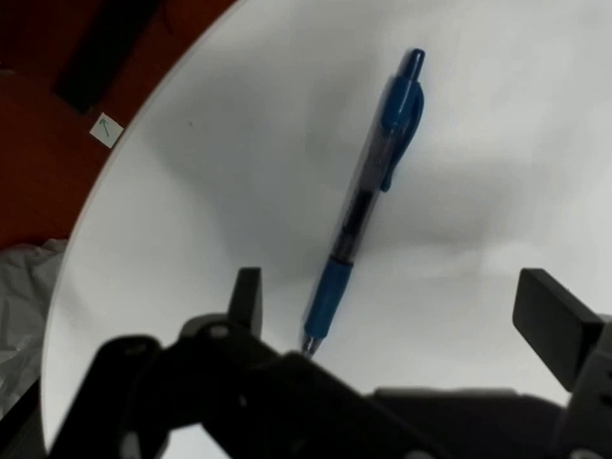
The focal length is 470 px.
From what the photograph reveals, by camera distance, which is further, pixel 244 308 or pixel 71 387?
pixel 71 387

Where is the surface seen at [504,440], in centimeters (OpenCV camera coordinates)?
(3.5, 3.7, 8.4)

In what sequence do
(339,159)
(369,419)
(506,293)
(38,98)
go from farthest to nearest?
(38,98) > (506,293) > (339,159) > (369,419)

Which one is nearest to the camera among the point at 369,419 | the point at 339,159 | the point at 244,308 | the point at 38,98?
the point at 369,419

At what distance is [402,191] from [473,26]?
68mm

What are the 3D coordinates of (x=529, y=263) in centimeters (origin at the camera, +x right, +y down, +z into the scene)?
(10.1, 1.5, 21.4)

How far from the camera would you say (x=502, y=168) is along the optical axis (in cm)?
19.9

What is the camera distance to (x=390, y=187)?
0.202 meters

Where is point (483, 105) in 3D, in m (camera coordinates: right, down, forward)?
(0.071, -0.049, 0.190)

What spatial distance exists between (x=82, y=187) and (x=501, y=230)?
3.143ft

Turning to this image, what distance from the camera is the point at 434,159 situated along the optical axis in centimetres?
19.7

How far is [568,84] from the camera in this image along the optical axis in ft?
0.615

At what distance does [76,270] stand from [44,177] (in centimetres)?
89.8

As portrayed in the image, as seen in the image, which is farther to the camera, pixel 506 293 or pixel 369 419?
pixel 506 293

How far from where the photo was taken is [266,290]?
21.8 cm

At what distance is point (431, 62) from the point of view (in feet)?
0.603

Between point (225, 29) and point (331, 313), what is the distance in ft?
0.416

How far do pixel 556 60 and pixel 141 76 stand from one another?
34.12 inches

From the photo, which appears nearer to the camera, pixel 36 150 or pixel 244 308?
pixel 244 308

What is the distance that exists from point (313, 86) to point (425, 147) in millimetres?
52

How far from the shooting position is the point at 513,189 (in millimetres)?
202

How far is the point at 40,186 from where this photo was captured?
3.230 ft

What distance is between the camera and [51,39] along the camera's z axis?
872 mm
